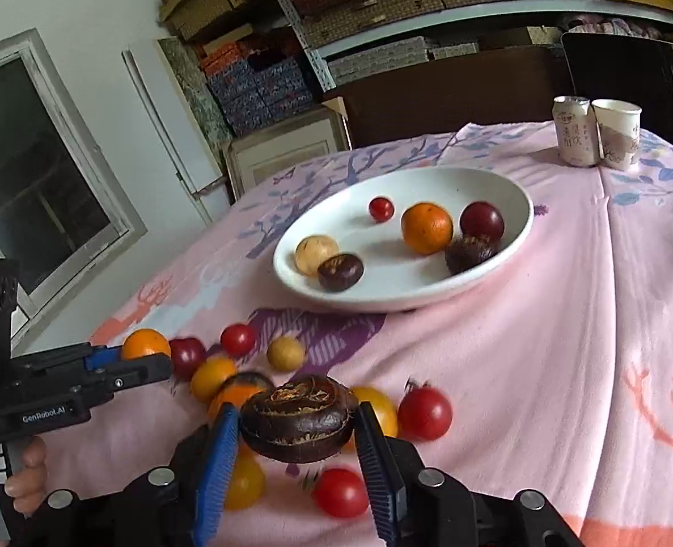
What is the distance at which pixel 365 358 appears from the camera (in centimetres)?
24.0

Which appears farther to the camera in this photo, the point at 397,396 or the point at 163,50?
the point at 163,50

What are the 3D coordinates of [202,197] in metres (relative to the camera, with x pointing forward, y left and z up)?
(1.544, 0.622, 0.376)

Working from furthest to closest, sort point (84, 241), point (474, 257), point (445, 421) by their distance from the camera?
point (84, 241)
point (474, 257)
point (445, 421)

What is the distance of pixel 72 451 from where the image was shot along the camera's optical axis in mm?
240

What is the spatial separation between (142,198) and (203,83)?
70.1cm

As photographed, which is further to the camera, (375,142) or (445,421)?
(375,142)

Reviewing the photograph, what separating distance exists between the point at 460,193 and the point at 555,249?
14.7 cm

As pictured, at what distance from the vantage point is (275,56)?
1425 millimetres

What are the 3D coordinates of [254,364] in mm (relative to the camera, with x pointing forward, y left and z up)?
(274, 67, -74)

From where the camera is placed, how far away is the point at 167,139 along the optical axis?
1373 mm

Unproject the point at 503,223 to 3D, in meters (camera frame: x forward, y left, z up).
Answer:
(0.268, -0.140, 0.045)

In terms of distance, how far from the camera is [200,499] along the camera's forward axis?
0.06 meters

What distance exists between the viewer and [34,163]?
3.227 ft

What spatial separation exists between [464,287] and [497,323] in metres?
0.03

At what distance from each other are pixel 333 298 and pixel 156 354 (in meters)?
0.13

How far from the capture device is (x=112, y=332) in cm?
42.0

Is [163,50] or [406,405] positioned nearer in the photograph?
[406,405]

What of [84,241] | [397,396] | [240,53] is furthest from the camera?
[240,53]

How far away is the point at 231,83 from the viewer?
4.819ft

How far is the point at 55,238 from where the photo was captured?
1.09 m

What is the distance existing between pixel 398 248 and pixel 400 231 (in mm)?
32

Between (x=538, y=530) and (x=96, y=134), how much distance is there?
158.8 cm
